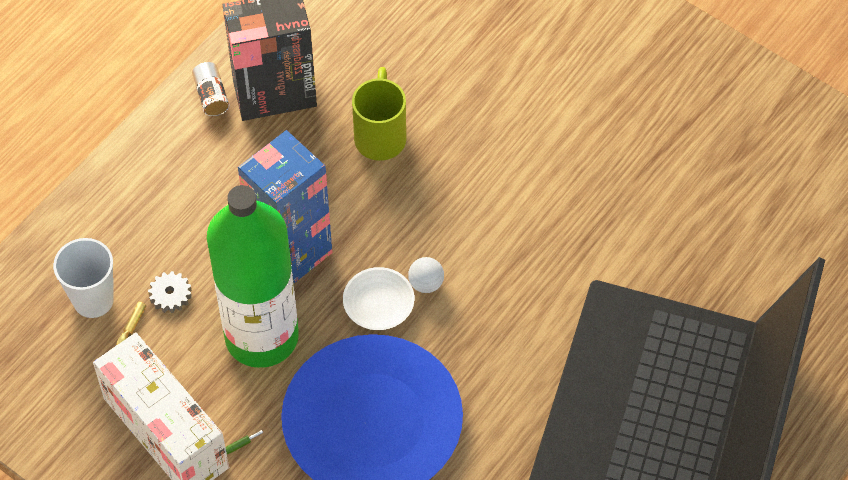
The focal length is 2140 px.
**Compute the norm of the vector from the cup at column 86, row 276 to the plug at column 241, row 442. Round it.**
0.3 metres

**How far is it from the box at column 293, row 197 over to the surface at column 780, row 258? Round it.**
0.6 metres

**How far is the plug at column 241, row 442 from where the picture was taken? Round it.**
2.5 metres

